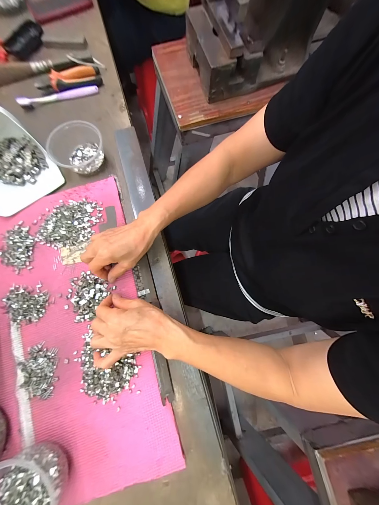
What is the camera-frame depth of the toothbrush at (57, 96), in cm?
42.7
